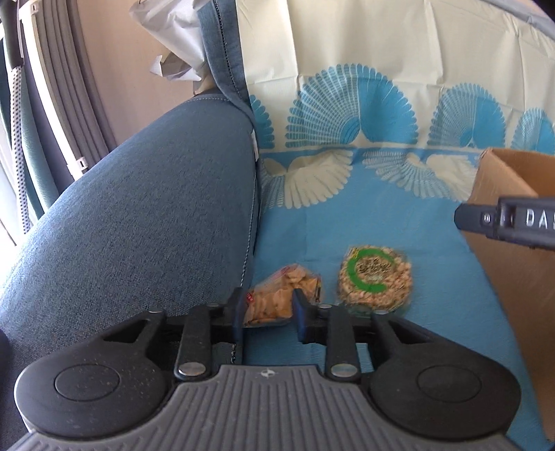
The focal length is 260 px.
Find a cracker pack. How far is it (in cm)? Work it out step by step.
Pixel: (283, 298)
Edges: (267, 278), (291, 316)
Size in pixels = sqrt((291 - 267)**2 + (316 - 278)**2) = 45 px
Real size ~ 4.1 cm
Depth = focal length * real size / size in pixels = 260 * 4.1 / 45 = 23.7 cm
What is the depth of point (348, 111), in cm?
41.3
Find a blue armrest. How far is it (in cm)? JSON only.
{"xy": [146, 222], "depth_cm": 15.1}
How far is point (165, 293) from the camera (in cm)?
12.9
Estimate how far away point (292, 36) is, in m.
0.36
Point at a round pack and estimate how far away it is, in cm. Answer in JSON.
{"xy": [375, 277], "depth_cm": 24.2}
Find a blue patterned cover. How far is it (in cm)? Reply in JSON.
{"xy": [382, 225], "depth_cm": 33.4}
